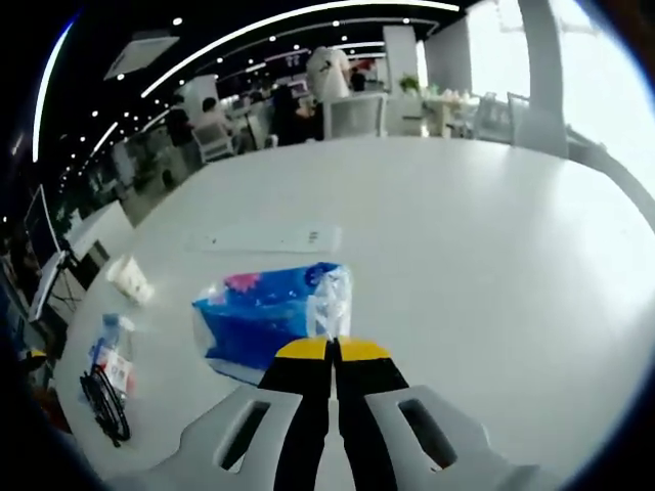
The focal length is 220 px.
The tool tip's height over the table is 7.8cm.
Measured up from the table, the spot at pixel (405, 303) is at 0.0cm.
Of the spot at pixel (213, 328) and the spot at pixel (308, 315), the spot at pixel (308, 315) is higher.
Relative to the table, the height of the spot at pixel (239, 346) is 7.3cm.
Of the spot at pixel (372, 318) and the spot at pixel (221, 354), the spot at pixel (221, 354) is higher.
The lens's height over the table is 20.3cm.
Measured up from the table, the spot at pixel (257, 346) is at 7.8cm.
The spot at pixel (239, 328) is 8.6cm above the table.
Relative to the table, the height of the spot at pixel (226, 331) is 8.1cm.
